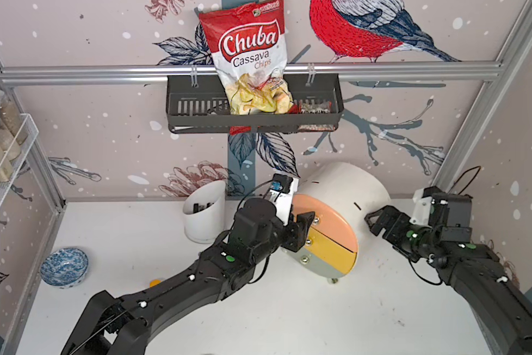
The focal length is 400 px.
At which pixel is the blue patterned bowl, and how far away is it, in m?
(65, 267), 1.048 m
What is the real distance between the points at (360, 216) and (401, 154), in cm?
42.8
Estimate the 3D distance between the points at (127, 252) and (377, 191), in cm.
66.2
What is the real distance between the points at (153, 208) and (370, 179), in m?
0.644
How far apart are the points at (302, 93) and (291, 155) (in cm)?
26.8
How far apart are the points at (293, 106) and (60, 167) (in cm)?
70.8
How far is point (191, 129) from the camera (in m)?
0.910
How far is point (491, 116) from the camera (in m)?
1.012
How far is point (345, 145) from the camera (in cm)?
115.9
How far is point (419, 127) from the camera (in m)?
1.112
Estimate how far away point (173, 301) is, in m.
0.549
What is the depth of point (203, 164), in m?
1.198
